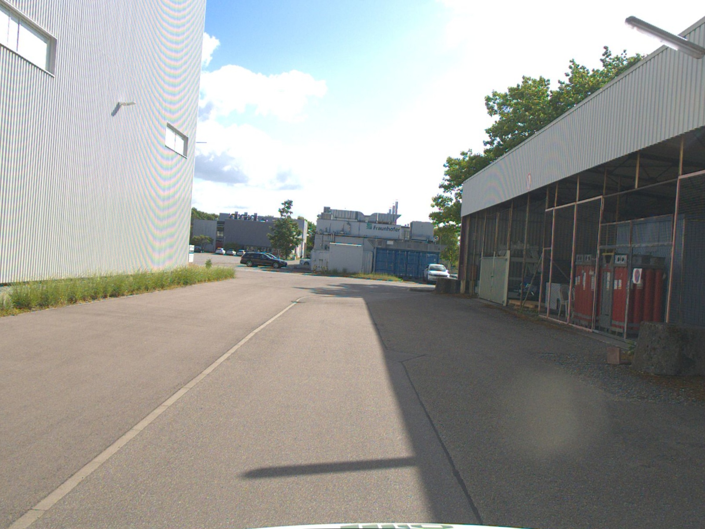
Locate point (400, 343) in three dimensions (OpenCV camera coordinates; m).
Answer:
(0.91, 1.41, 13.36)

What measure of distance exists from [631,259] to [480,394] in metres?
9.47

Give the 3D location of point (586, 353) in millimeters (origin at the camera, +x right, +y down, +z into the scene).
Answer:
(4327, 1573, 13134)

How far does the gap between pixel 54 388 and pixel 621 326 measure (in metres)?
13.3

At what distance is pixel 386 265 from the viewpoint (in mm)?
66112

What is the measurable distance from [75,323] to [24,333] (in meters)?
1.88

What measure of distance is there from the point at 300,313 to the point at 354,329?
4710mm

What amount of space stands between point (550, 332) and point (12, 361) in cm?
1237

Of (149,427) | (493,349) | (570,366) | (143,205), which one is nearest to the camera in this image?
(149,427)

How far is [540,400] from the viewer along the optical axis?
8.22m

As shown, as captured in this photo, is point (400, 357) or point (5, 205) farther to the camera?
point (5, 205)

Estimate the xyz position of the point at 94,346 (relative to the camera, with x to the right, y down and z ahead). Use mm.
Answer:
(-3776, 1143, 10472)

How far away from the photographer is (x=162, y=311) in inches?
653

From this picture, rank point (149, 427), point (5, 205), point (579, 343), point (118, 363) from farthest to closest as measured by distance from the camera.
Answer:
point (5, 205) → point (579, 343) → point (118, 363) → point (149, 427)

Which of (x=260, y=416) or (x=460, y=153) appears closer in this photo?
(x=260, y=416)

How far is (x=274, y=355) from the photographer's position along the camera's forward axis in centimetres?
1105

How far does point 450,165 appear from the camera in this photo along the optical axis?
47.5m

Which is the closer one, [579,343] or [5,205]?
[579,343]

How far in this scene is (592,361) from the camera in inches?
470

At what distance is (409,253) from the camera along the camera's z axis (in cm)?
6614

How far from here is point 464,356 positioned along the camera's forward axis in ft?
39.5

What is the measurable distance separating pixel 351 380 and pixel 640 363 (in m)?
4.90

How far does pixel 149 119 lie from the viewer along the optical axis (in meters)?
29.0
